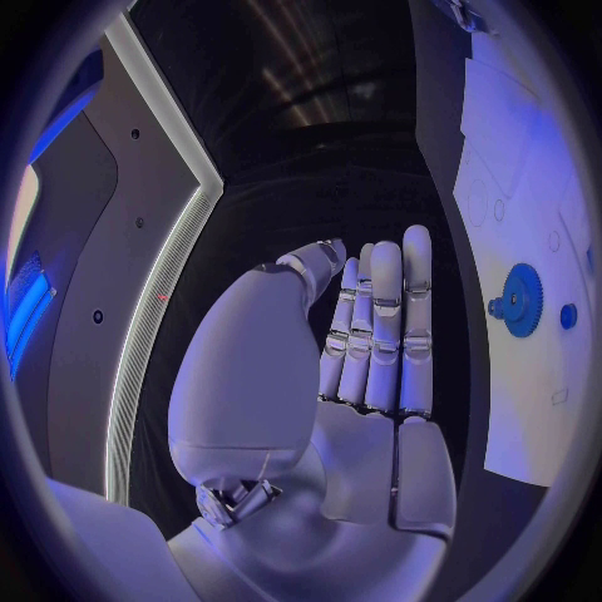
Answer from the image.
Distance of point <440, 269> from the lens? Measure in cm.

Maybe 51.8 centimeters.

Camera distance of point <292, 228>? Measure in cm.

85.1 centimeters from the camera.

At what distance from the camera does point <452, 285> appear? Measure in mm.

Its depth is about 480 millimeters.

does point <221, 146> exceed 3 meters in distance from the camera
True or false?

false

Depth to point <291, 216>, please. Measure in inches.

Looks like 34.9 inches.

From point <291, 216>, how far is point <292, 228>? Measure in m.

roughly 0.080 meters

